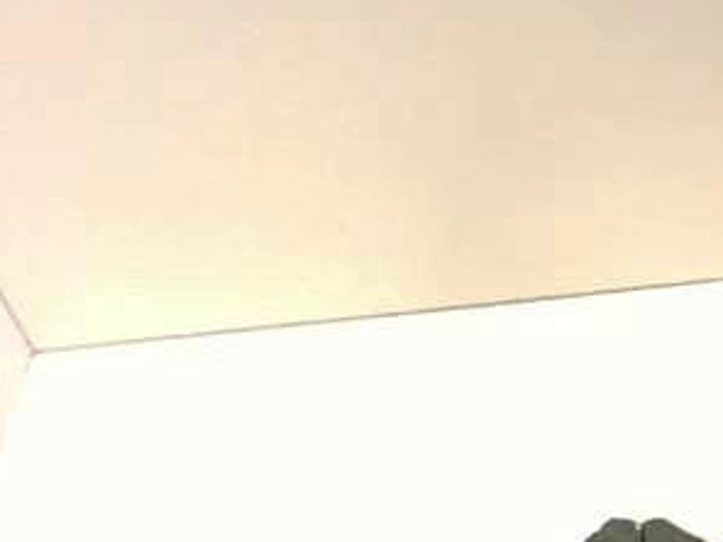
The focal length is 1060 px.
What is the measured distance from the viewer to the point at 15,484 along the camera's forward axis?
567mm

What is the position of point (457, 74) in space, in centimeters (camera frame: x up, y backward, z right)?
(9.6, -52.9, 4.9)

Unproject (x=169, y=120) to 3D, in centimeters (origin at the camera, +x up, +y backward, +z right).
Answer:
(7.3, -56.1, -9.1)

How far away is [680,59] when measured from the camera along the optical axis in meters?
0.51

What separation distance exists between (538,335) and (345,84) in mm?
164

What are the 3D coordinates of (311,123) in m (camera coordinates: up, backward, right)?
(0.073, -0.554, -0.022)

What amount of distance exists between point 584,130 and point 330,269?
164mm

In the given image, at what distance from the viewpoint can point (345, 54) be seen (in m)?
0.53

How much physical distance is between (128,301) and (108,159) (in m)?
0.10

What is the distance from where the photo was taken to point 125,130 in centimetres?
56.7

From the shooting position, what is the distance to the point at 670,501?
47.1 centimetres

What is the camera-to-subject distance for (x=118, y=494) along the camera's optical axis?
0.54 m

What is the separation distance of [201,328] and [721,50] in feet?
1.09

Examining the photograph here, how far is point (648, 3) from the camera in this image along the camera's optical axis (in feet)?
1.63

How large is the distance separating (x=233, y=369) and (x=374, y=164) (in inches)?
5.41

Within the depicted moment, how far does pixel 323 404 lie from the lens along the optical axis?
564 mm

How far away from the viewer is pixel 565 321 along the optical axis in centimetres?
57.5

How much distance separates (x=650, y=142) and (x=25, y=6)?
302 mm
